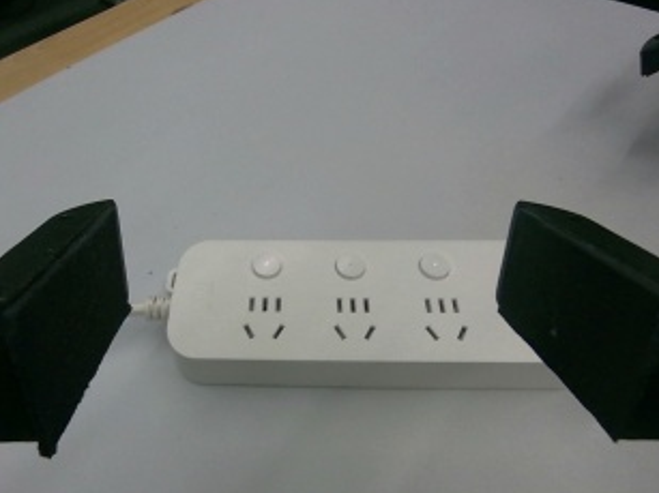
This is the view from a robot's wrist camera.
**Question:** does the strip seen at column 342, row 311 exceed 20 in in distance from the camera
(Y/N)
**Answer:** N

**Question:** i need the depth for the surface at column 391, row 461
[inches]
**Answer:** 8.5 in

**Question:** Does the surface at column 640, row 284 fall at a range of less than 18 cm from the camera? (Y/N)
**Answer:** Y

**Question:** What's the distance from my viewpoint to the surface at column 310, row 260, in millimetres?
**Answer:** 241 mm

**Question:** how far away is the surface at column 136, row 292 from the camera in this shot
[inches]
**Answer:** 10.2 in

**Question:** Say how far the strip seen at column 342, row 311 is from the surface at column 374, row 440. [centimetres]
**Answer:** 6.1 cm

